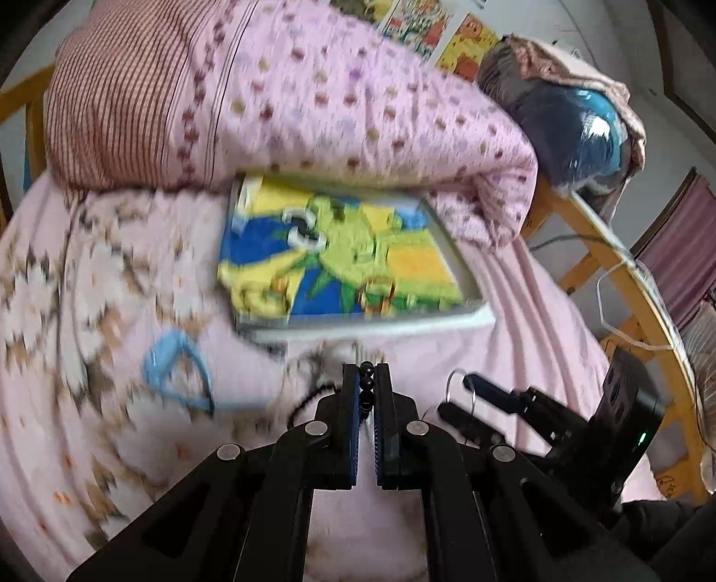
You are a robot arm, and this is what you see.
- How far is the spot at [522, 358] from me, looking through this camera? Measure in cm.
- Looks like 38 cm.
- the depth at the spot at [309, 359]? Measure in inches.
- The spot at [309, 359] sits about 11 in away.
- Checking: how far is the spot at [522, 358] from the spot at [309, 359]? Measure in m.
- I get 0.33 m.
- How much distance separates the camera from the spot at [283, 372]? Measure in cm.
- That's 25 cm.
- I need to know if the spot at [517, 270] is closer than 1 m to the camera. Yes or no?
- Yes.
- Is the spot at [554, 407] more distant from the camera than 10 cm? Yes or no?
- Yes.
